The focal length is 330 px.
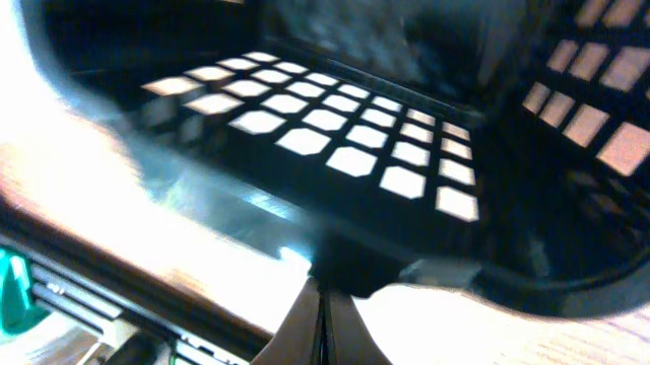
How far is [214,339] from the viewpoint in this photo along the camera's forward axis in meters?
0.21

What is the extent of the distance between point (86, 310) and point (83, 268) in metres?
0.04

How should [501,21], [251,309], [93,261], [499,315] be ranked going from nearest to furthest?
[501,21] → [499,315] → [251,309] → [93,261]

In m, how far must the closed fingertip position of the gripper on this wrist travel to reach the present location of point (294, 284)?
0.10

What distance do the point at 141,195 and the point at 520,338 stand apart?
221 mm

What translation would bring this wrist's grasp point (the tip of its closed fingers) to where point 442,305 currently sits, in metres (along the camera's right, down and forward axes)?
(0.060, 0.028, 0.069)

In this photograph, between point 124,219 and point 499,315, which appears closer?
point 499,315

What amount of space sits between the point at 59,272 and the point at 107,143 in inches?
4.49

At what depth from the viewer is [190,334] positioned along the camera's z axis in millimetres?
211

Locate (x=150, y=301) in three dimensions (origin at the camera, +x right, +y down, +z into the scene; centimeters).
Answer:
(-11.5, 8.1, 22.0)

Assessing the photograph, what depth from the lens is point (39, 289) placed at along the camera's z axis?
0.25m

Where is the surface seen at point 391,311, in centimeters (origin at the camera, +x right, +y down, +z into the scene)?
(3.7, 7.0, 17.5)

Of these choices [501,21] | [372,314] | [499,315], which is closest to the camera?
[501,21]

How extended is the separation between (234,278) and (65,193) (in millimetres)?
134

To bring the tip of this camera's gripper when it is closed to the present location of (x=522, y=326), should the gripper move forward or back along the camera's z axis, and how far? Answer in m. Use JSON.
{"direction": "forward", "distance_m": 0.060}

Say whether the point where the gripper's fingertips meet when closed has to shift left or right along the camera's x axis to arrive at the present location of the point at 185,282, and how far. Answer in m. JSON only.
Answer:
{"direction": "left", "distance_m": 0.091}

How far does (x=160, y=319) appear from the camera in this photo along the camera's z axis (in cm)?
21.5

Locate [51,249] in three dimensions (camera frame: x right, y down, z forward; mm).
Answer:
(-194, 50, 234)

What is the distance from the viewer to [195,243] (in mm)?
201

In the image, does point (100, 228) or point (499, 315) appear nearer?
point (499, 315)

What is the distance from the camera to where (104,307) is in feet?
0.75

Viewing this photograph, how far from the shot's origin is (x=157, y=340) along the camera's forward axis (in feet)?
0.72

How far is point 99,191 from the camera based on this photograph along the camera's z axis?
0.694ft

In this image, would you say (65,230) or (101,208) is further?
(65,230)

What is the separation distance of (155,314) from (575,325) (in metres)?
0.23

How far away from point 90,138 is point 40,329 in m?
0.18

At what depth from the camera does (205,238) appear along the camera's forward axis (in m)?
0.20
